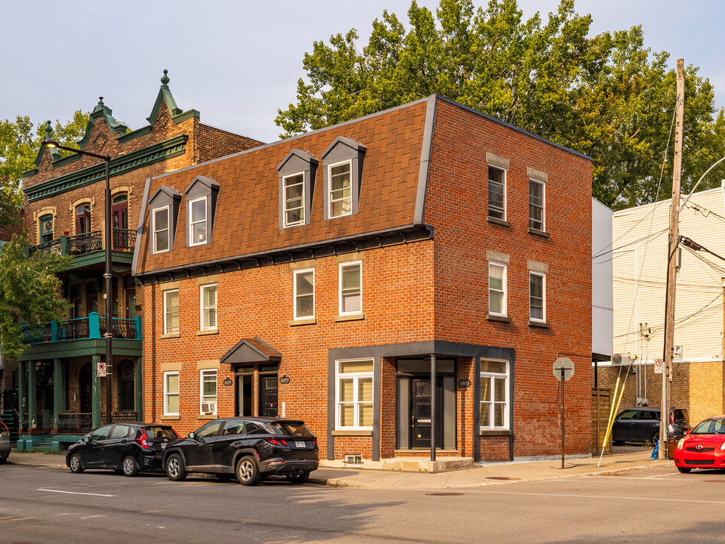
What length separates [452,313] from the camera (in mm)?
23937

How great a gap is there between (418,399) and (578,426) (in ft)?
21.5

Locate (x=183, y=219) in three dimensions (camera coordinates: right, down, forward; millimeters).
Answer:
(-6264, -1833, 31037)

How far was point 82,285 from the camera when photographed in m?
37.1

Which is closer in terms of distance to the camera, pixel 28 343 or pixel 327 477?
pixel 327 477

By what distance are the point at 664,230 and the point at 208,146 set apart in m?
21.6

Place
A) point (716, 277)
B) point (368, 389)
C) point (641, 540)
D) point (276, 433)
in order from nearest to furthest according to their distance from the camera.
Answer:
point (641, 540)
point (276, 433)
point (368, 389)
point (716, 277)

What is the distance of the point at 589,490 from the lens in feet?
59.4

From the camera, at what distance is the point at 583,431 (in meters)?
28.4

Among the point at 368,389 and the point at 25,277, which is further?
the point at 25,277

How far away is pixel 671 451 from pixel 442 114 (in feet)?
42.2

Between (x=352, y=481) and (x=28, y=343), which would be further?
(x=28, y=343)

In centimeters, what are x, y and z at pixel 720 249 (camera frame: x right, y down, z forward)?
(1584, -98, 3957)

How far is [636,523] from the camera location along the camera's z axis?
12.6 m

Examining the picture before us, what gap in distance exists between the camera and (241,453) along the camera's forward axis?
20.3 metres

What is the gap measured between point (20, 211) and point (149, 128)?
10.1 metres

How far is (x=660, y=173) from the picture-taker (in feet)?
164

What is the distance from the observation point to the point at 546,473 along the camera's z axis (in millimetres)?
22557

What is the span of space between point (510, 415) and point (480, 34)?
2466cm

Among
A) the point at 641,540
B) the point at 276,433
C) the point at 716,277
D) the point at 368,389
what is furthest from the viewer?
the point at 716,277

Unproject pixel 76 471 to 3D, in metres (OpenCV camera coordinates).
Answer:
(-7.91, 5.51, 24.56)

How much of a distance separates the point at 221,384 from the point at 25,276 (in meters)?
8.34

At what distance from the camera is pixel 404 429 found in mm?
24531
